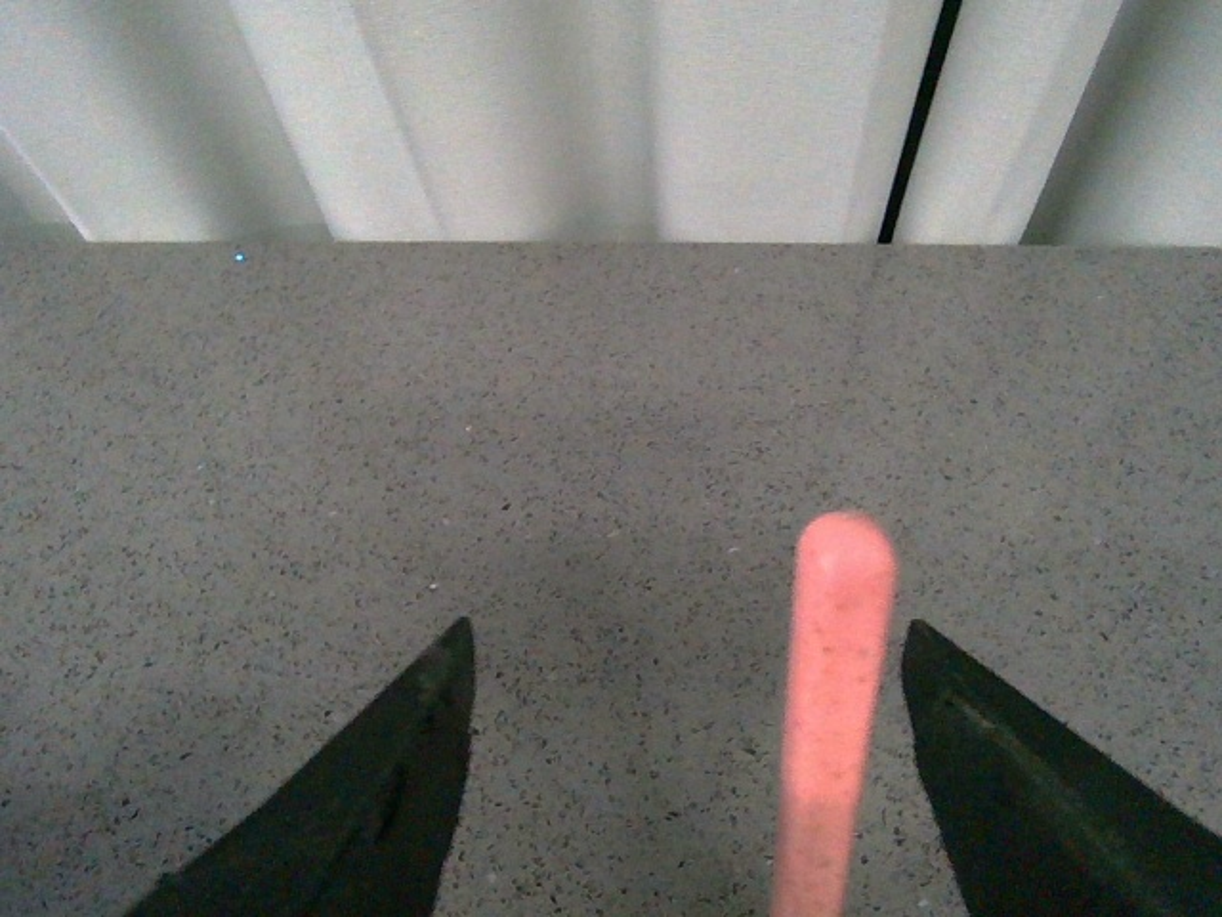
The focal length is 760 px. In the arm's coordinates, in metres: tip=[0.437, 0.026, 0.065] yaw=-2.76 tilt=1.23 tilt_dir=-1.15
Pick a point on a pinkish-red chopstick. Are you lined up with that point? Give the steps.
Pinkish-red chopstick: at (833, 715)
Going straight down, the gripper lands at: (688, 897)
Gap right in the image ≈ 0.012 m
Gap up in the image ≈ -0.023 m, after correcting for the viewing angle (in raw pixels, the point is above the landing spot)
Image right, in the arm's axes = (cos(yaw), sin(yaw)) = (cos(-2.76), sin(-2.76)) = (-0.928, -0.372)
Image up, in the arm's axes = (-sin(yaw), cos(yaw)) = (0.372, -0.928)
Move = gap right × image right + gap up × image up = 0.012 × (-0.928, -0.372) + (-0.023) × (0.372, -0.928) = (-0.020, 0.017) m
New position = tip + move = (0.437, 0.026) + (-0.020, 0.017) = (0.417, 0.043) m
Length of the move = √((-0.020)² + 0.017²) = 0.026 m
Lined up (within 0.02 m)? 0.026 ≥ 0.02, so no
